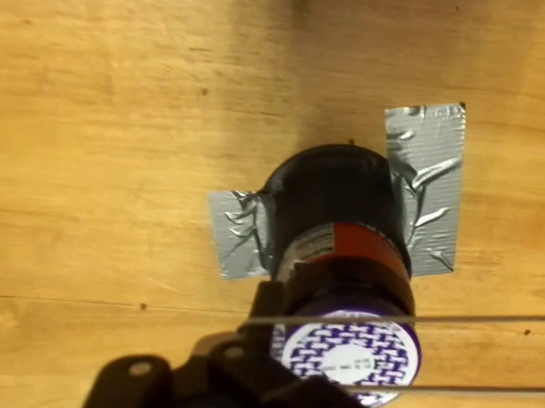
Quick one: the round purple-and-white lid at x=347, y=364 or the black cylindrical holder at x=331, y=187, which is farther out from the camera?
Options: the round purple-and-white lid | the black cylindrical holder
the black cylindrical holder

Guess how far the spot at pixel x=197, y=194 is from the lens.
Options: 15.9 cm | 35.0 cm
35.0 cm

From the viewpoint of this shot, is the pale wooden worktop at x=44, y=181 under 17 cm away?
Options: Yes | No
No

